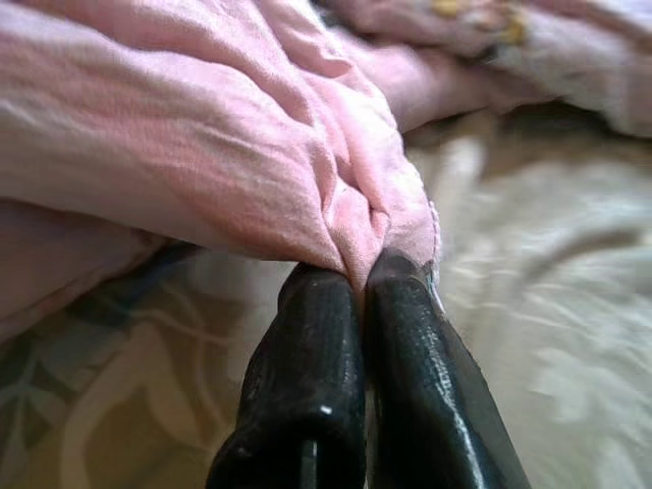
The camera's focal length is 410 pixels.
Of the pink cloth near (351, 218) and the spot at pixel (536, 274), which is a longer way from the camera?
the spot at pixel (536, 274)
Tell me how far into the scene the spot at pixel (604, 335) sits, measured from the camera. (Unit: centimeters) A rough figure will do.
about 21 cm
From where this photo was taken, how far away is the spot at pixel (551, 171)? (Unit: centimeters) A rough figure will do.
about 25 cm
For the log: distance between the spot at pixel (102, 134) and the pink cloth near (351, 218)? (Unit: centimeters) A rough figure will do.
about 5 cm
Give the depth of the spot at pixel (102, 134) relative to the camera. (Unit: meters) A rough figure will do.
about 0.07 m
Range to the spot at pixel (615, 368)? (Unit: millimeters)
about 197 mm
